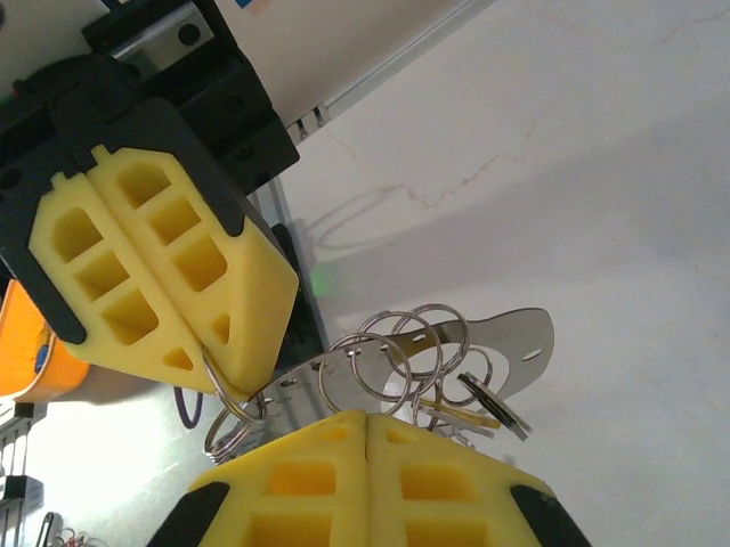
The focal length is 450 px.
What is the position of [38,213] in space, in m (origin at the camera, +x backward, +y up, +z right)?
(-0.101, 0.014, -0.074)

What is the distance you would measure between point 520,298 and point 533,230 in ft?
0.206

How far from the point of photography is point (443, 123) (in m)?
0.487

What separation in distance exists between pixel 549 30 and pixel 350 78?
0.873 feet

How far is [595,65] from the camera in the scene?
422 mm

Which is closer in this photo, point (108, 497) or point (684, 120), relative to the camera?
point (684, 120)

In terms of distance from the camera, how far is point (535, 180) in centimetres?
40.9

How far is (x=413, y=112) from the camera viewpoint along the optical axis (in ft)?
1.686

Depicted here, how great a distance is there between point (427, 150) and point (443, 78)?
99 mm

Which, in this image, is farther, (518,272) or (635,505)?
(518,272)

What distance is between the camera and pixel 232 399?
99 mm

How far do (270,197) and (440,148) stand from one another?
9.06 inches

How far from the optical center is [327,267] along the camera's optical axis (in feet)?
1.610

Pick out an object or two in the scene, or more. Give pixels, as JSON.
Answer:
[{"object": "keyring", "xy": [394, 348]}, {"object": "flat metal plate", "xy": [513, 336]}, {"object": "keys", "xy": [488, 405]}]

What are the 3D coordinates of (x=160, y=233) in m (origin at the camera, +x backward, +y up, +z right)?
(-0.103, 0.009, -0.047)

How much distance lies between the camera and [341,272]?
1.569 feet

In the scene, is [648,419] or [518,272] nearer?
[648,419]

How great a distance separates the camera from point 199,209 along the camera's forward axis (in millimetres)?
102
